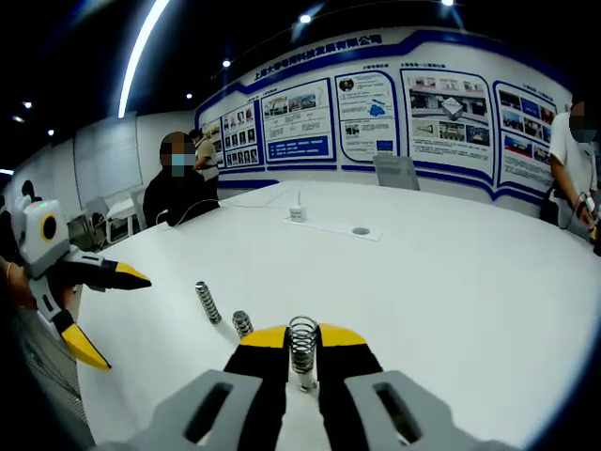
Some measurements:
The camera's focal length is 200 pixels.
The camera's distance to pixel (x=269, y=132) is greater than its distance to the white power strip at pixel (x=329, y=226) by 2.185 m.
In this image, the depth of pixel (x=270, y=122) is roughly 2.559 m.
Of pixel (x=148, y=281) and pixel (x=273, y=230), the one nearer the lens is pixel (x=148, y=281).
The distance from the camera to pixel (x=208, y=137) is 3.638 m.
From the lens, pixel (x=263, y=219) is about 0.565 m away.
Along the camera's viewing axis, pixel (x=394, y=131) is 1.682 m out.
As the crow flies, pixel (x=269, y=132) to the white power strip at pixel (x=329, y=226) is 2.709 m.
